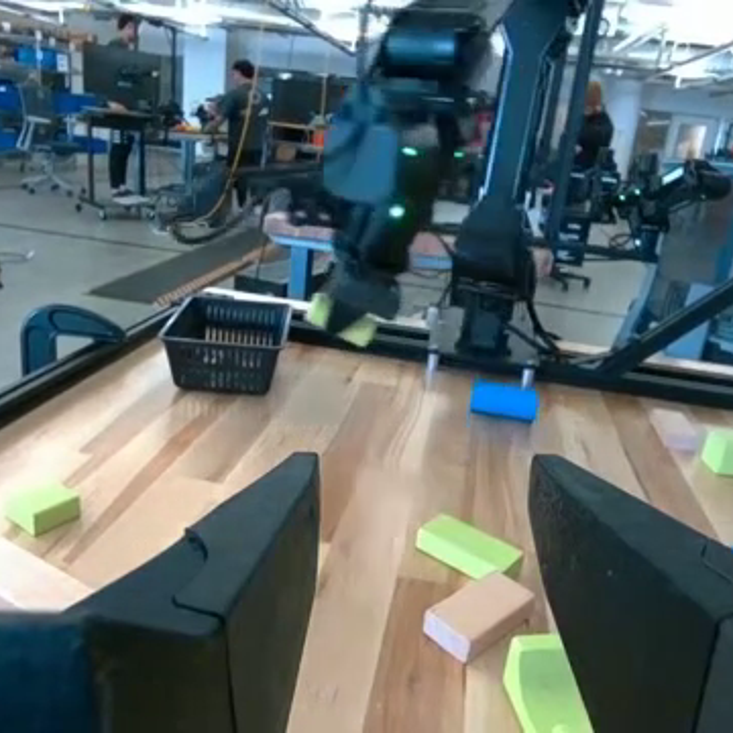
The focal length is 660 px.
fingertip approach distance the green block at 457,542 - 26 centimeters.
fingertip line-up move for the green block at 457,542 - 4 centimeters to the right / 19 centimeters down.
